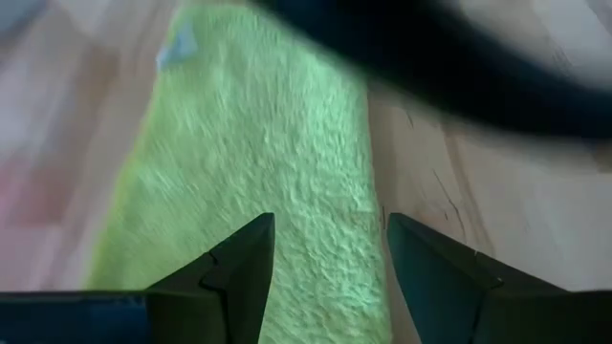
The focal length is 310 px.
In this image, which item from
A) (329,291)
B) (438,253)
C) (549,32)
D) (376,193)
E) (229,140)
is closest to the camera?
(438,253)

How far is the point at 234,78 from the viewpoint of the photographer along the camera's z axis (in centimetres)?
21.0

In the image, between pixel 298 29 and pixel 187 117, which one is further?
pixel 298 29

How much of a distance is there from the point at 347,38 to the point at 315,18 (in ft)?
0.112

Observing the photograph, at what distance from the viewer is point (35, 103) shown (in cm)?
21.5

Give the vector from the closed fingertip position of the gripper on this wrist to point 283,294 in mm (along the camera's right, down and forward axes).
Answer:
(-22, 37, 34)

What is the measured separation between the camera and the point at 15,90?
0.222m

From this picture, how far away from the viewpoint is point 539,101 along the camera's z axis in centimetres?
18.7

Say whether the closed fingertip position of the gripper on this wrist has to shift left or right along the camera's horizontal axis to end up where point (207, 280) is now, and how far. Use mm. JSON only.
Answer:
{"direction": "left", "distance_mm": 30}

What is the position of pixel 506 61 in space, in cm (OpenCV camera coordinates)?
(13.2, -7.5, 20.4)

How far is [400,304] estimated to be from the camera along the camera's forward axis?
0.138 m

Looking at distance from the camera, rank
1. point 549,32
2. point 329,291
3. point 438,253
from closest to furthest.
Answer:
point 438,253
point 329,291
point 549,32

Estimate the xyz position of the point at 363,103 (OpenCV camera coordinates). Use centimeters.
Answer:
(3.5, -4.4, 19.4)

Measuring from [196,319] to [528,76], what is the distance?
0.234 metres

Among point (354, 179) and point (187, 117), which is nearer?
point (354, 179)

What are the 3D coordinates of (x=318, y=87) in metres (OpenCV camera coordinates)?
(0.007, -0.057, 0.202)

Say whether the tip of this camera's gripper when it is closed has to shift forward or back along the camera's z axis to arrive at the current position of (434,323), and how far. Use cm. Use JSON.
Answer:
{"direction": "back", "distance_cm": 3.3}

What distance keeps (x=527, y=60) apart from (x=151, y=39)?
10.70 inches

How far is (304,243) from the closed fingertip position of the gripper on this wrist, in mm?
49

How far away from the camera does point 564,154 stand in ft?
0.552

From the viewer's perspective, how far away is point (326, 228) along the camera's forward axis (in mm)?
157

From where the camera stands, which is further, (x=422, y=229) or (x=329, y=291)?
(x=329, y=291)

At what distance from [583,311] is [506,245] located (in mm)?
124

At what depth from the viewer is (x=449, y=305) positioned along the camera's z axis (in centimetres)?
7.0

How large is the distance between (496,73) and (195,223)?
0.207 meters

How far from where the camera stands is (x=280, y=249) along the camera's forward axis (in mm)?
153

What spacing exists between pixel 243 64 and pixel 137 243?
134 millimetres
